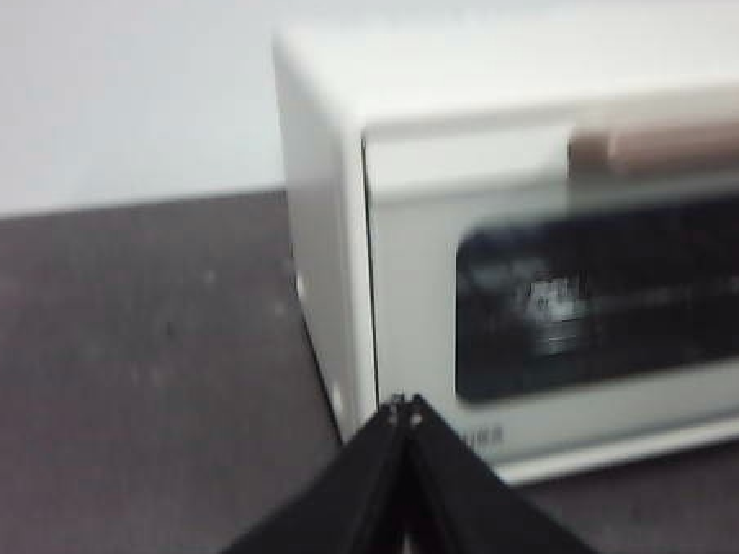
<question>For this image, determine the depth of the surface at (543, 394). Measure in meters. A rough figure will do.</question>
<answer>It's roughly 0.32 m from the lens.</answer>
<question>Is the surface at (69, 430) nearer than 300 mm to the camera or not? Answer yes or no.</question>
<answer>no</answer>
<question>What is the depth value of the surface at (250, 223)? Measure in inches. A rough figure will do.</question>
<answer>Around 27 in.</answer>
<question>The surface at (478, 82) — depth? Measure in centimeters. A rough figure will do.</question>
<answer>27 cm from the camera.</answer>
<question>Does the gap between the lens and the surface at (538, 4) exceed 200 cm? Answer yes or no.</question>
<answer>no</answer>
